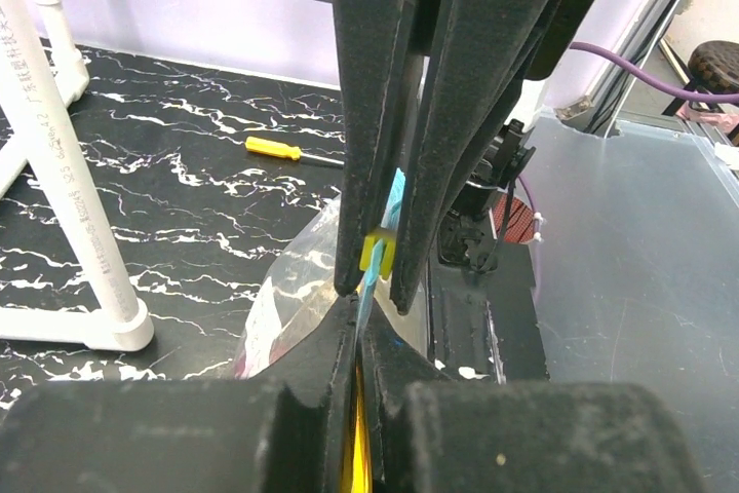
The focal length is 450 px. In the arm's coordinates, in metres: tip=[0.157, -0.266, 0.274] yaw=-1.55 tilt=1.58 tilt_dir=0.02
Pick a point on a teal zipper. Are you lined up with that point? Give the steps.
Teal zipper: pixel (374, 282)
Going straight down, the gripper lands at: (357, 303)
Offset right in the picture ~ -0.002 m
Offset up in the picture ~ -0.019 m, after correcting for the viewing angle (in raw pixels, the point is above the landing spot)
Picture right, in the arm's axes = (cos(yaw), sin(yaw)) = (cos(-1.55), sin(-1.55)) = (0.021, -1.000)
Picture up, in the arm's axes = (-sin(yaw), cos(yaw)) = (1.000, 0.021)
Move = offset right * picture right + offset up * picture up = -0.002 * (0.021, -1.000) + (-0.019) * (1.000, 0.021) = (-0.019, 0.002) m
Target = tip + move = (0.157, -0.266) + (-0.019, 0.002) = (0.138, -0.264) m
Length of the move = sqrt((-0.019)**2 + 0.002**2) = 0.019 m
Lined up (within 0.02 m)? 0.019 < 0.02, so yes
